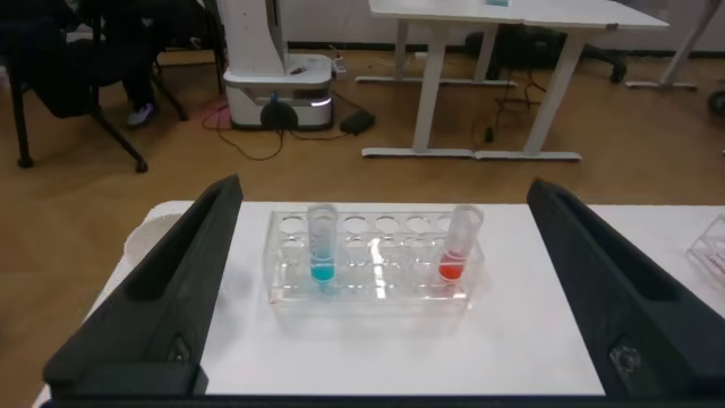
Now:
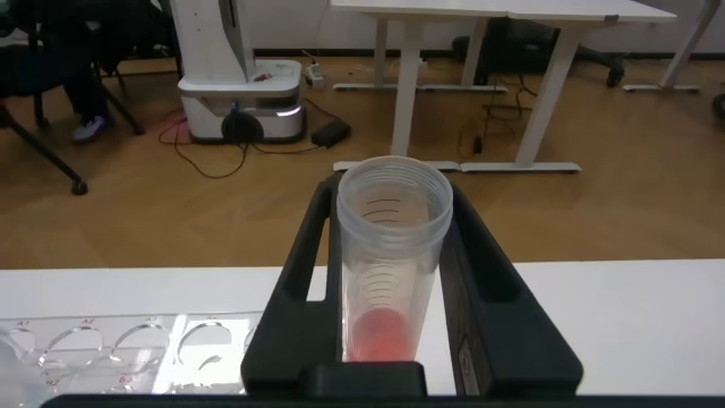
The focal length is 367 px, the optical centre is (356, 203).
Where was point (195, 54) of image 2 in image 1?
[241, 50]
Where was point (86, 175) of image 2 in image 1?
[144, 155]
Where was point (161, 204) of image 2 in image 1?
[214, 182]
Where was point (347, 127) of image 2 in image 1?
[371, 116]
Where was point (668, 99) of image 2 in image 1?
[667, 95]
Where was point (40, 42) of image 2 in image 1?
[103, 37]
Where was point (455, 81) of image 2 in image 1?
[468, 75]
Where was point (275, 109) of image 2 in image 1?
[310, 99]
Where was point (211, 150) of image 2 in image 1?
[251, 135]
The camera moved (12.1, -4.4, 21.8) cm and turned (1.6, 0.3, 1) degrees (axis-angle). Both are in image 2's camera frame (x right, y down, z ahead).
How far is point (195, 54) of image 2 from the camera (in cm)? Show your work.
Match in image 1: (241, 50)
Lens distortion: small
With the camera's turn undone = (241, 50) rotated by (-1.6, -0.3, -1) degrees = (238, 64)
Disparity in x = 238 − 195 = 43 px
Pixels from centre = 238 − 356 = -118 px
Depth = (focal length × move right − pixels from centre × move ahead) / disparity = (367 × 12.1 − (-118) × 21.8) / 43 = (4440.7 − (-2572.4)) / 43 = 7013.1 / 43 = 163.1 cm
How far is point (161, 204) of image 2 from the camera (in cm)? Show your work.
Match in image 1: (214, 182)
Lens distortion: small
With the camera's turn undone = (214, 182) rotated by (-1.6, -0.3, -1) degrees = (212, 195)
Disparity in x = 212 − 161 = 51 px
Pixels from centre = 212 − 356 = -144 px
Depth = (focal length × move right − pixels from centre × move ahead) / disparity = (367 × 12.1 − (-144) × 21.8) / 51 = (4440.7 − (-3139.2)) / 51 = 7579.9 / 51 = 148.6 cm
